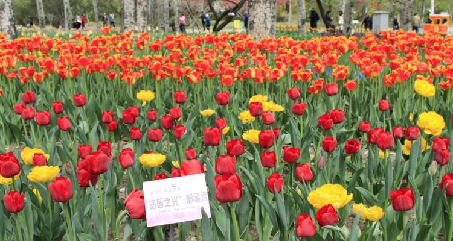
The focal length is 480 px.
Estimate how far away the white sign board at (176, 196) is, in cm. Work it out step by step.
Edges: (144, 204), (208, 195)
True size ~ 23.7 cm
Apparent size = sqrt((208 - 144)**2 + (204 - 195)**2) = 65 px
Distance = focal length * true size / apparent size = 480 * 23.7 / 65 = 175.0 cm
